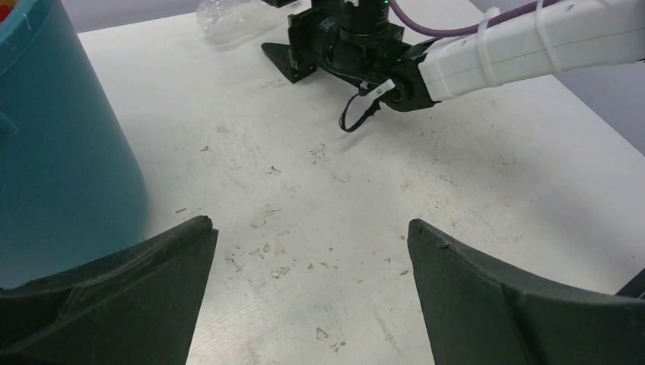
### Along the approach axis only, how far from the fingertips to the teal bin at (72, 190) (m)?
Around 0.051 m forward.

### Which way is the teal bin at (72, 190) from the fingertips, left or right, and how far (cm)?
Looks like 15.9 cm left.

